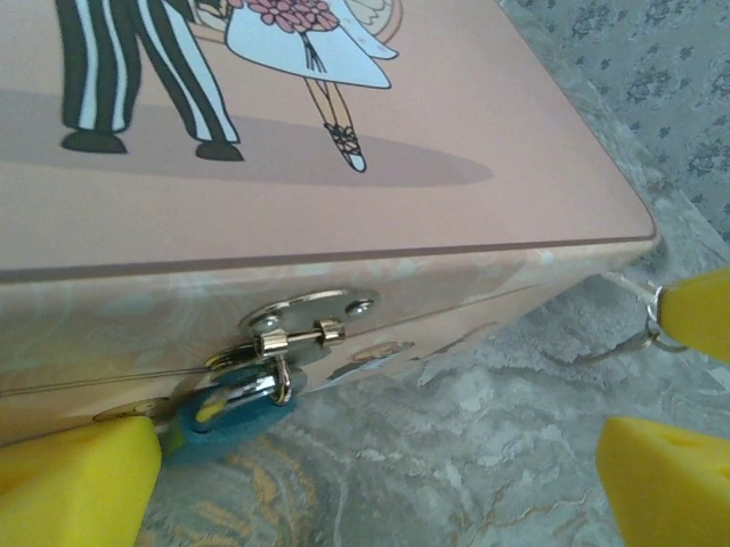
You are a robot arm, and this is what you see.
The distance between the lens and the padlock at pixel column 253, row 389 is 82 millimeters.
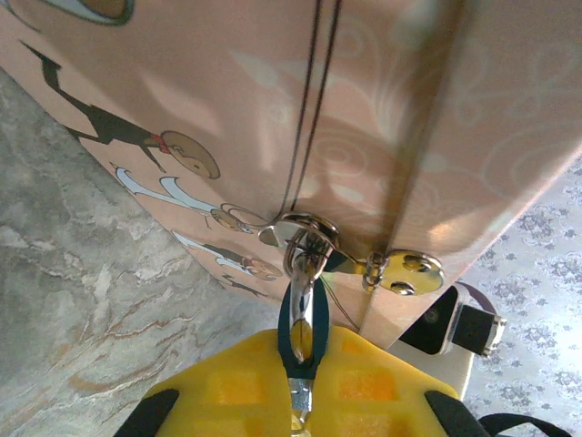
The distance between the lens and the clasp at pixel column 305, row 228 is 75 millimeters.
